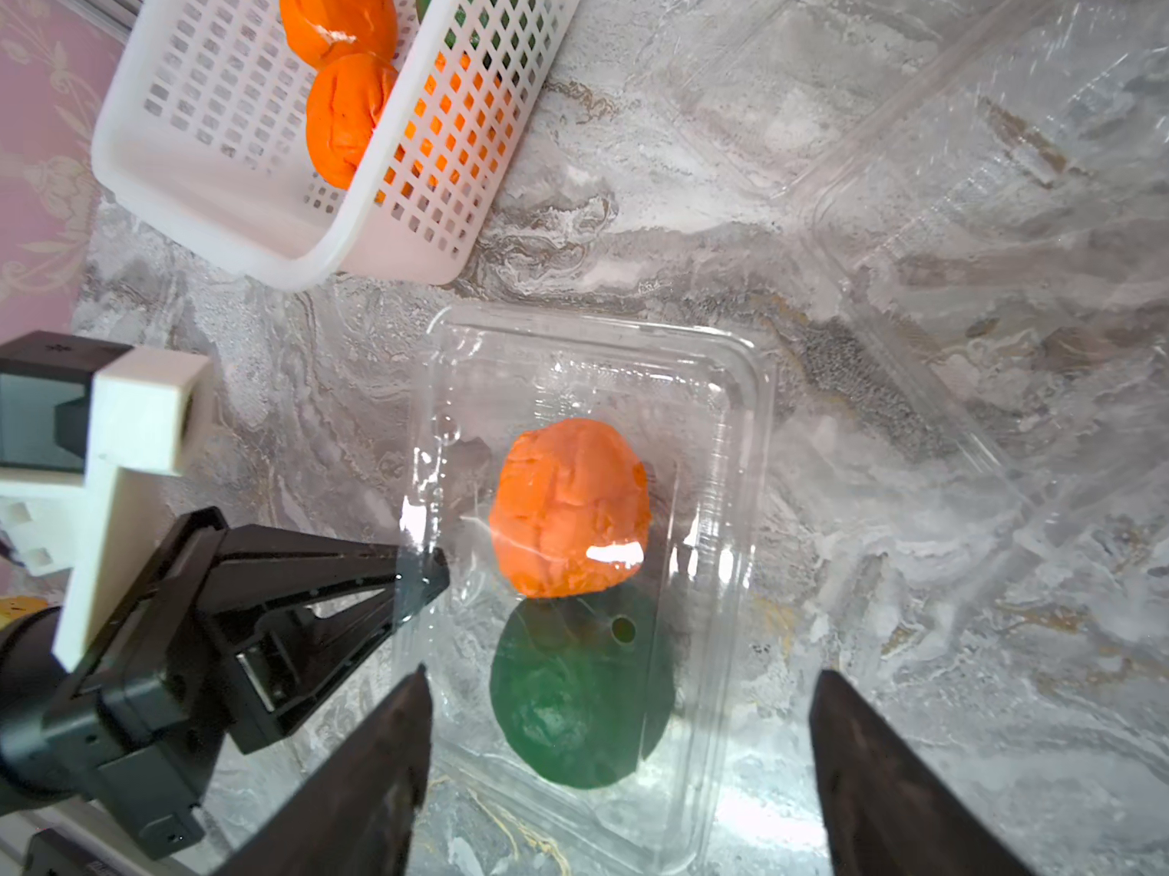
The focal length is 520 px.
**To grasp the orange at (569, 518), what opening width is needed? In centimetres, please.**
Probably around 6.1 cm.

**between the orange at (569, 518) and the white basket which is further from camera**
The white basket, by depth.

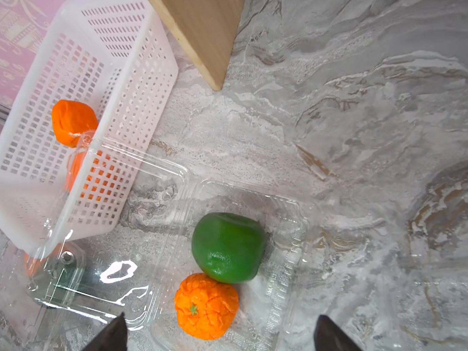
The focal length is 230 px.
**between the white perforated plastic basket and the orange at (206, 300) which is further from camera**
The white perforated plastic basket, by depth.

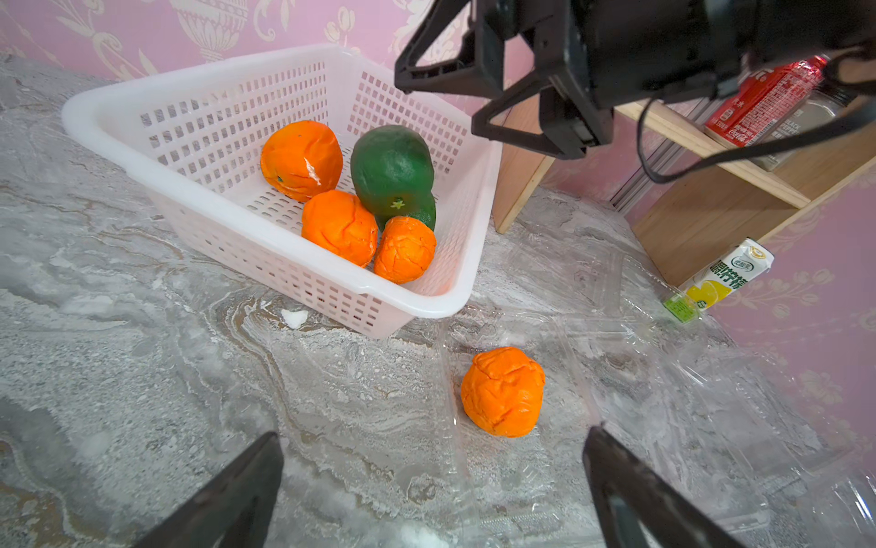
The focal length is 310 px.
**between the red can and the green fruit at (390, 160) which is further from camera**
The red can, by depth.

